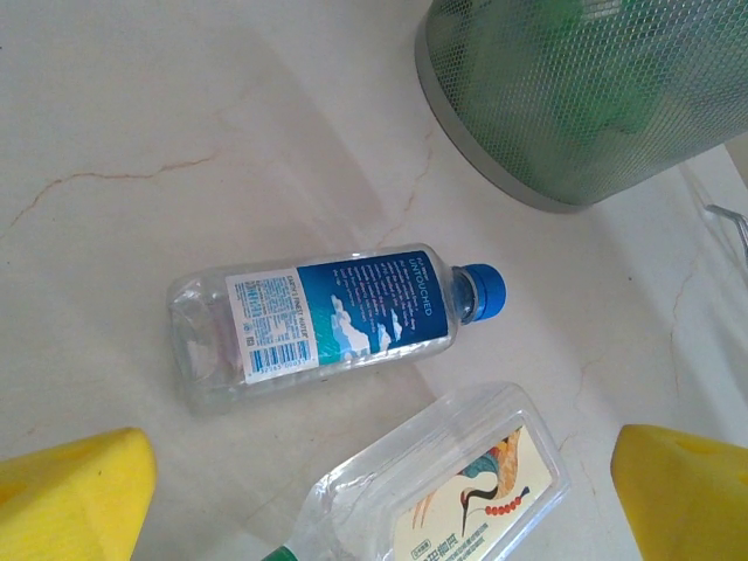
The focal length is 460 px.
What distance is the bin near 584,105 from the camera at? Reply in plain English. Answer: Around 26.2 centimeters.
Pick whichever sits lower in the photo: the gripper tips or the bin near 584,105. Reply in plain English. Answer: In the photo, the gripper tips appear lower than the bin near 584,105.
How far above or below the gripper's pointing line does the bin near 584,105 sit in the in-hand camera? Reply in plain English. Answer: I'd say 4.9 centimeters up.
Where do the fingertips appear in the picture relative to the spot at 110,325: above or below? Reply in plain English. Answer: The fingertips appear below the spot at 110,325 in the picture.
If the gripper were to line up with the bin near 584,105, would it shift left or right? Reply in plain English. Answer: I'd say right.
